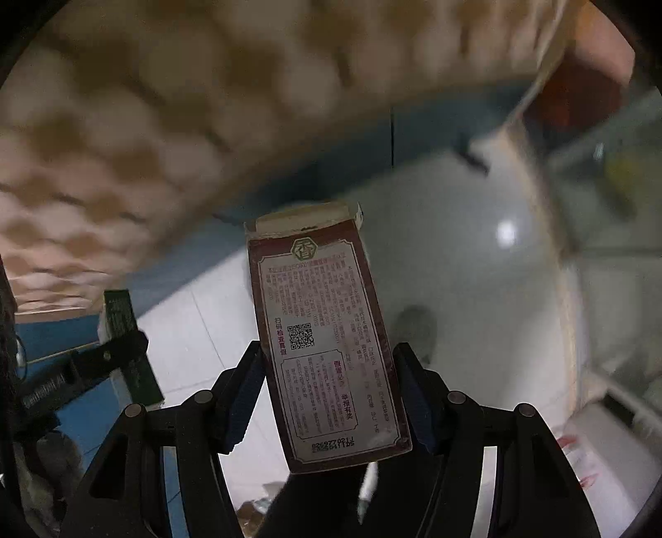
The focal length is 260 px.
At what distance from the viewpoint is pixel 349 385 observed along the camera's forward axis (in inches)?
4.52

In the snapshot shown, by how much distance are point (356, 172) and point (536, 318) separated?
2.297ft

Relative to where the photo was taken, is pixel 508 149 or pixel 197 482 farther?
pixel 508 149

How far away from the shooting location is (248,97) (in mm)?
140

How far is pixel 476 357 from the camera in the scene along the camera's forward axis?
66.5 centimetres

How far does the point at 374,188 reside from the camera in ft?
2.194

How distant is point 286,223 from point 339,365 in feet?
0.269

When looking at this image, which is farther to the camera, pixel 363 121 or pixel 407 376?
pixel 363 121

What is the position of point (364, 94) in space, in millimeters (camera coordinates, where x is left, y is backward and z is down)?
(-31, -180, -165)

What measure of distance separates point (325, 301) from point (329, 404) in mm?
52

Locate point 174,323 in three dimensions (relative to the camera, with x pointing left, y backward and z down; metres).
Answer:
(0.615, -0.879, 0.167)

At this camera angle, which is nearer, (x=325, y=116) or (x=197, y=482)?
(x=197, y=482)

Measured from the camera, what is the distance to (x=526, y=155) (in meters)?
0.527

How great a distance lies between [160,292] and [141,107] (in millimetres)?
790

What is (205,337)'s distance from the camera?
0.849 meters

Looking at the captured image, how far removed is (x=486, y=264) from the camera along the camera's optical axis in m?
0.633

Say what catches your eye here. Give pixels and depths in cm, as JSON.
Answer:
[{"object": "dark red medicine box", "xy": [326, 344], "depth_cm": 12.1}]

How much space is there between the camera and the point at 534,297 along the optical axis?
60.7 centimetres
